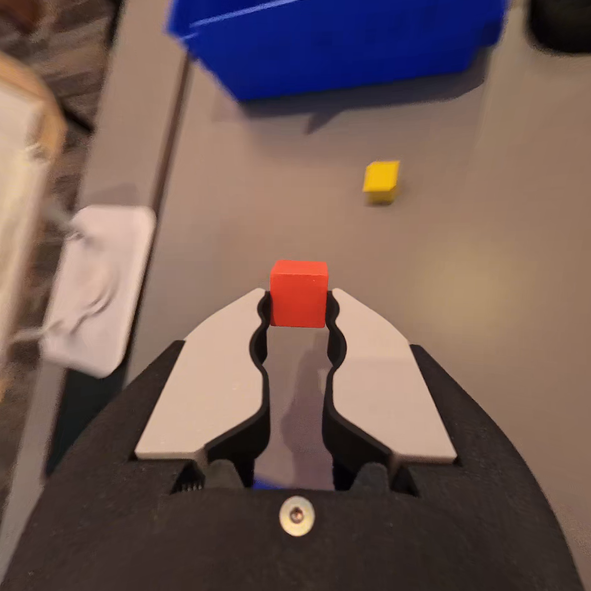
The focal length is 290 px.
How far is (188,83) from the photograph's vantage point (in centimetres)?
42.7

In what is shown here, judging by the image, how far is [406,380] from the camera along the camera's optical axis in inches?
3.13

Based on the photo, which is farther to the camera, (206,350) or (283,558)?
(206,350)

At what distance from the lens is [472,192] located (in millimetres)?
265

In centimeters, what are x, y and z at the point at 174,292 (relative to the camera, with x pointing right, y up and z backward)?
(-15.2, 0.3, -37.2)

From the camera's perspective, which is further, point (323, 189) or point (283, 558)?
point (323, 189)

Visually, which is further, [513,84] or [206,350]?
[513,84]

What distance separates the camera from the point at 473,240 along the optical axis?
0.846 feet

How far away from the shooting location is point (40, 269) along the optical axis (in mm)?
1721

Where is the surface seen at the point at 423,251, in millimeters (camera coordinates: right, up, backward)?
(119, 40, -272)

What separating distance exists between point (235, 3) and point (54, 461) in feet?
2.076

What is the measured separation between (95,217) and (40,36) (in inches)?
108.40

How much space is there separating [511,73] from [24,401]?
226.2cm

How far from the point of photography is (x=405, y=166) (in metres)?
0.292

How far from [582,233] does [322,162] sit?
240 mm

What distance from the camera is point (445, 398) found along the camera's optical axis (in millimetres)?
74

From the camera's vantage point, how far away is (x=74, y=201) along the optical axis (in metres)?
1.700

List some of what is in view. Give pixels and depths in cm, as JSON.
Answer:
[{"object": "red cube", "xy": [298, 293], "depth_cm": 12.5}, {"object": "yellow cube", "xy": [381, 182], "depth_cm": 27.3}, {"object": "blue bin", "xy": [329, 37], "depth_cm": 27.2}, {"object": "grey worktop", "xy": [480, 301], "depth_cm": 24.7}]
